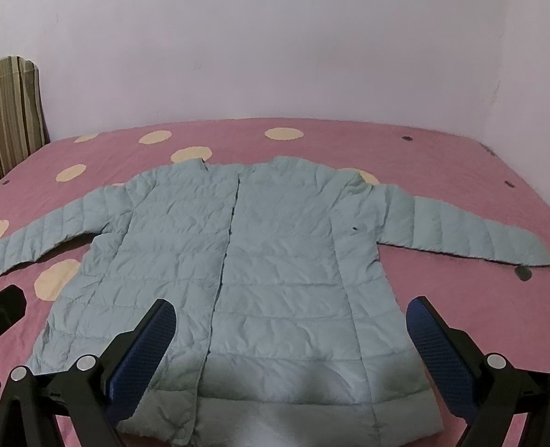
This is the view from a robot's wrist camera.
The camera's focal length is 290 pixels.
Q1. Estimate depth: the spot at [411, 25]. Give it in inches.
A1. It's roughly 26.1 inches from the lens.

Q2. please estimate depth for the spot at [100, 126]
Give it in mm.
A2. I'd estimate 912 millimeters.

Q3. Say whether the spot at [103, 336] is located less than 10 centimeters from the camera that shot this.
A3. No.

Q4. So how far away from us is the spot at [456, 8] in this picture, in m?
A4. 0.589 meters or so.

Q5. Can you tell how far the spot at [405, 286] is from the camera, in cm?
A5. That's 34.2 centimeters.

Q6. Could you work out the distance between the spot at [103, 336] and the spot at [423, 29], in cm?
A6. Approximately 108.7 centimeters.

